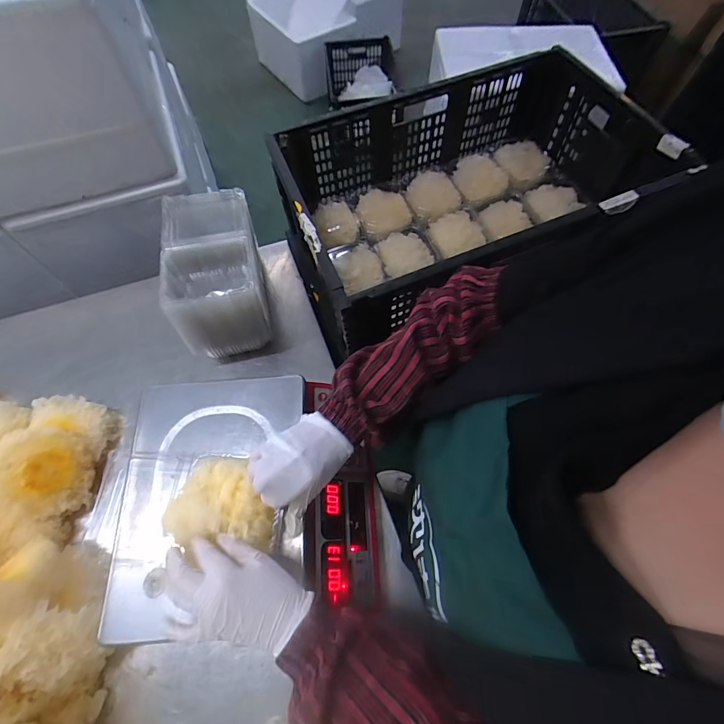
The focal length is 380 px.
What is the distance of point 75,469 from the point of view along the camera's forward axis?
0.539 metres

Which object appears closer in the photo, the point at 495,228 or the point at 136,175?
the point at 495,228

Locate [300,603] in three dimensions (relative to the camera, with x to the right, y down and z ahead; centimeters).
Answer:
(-5.5, 21.9, 34.3)

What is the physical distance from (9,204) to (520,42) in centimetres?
175.9

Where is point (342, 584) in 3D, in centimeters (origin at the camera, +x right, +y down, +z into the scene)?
(-2.4, 27.2, 46.4)

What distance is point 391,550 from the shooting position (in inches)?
21.16

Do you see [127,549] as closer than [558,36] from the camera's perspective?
Yes

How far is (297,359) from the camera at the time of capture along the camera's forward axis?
2.206ft

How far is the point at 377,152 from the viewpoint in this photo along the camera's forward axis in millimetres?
785

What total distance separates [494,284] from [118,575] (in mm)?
520

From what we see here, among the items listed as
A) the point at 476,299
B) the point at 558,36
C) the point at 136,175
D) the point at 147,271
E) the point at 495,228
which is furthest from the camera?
the point at 558,36

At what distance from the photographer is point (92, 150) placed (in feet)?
2.574

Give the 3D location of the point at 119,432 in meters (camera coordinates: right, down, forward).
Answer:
(-0.387, 0.112, 0.610)

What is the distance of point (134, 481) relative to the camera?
471mm

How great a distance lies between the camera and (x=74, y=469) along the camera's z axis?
53.8 cm

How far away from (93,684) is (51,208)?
0.919 metres

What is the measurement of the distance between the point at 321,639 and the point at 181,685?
28.6 cm

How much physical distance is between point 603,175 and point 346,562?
817mm

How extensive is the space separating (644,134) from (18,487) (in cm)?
110.2

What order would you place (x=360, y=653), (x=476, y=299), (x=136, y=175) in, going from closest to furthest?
(x=360, y=653) → (x=476, y=299) → (x=136, y=175)

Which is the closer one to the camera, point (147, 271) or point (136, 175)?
point (136, 175)

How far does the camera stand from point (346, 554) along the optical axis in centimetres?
47.8

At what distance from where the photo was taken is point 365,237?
31.06 inches
